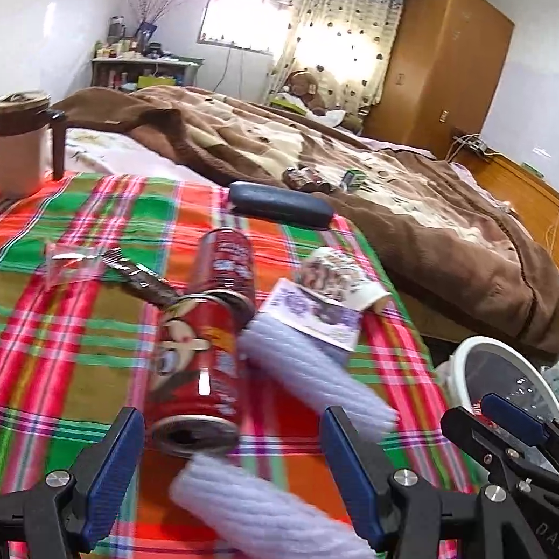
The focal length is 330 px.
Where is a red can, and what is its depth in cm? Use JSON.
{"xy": [191, 398], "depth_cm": 15.1}
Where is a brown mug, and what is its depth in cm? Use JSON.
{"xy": [18, 119], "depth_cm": 26.5}
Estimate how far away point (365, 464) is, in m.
0.08
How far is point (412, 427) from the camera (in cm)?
21.9
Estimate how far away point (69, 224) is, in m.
0.31
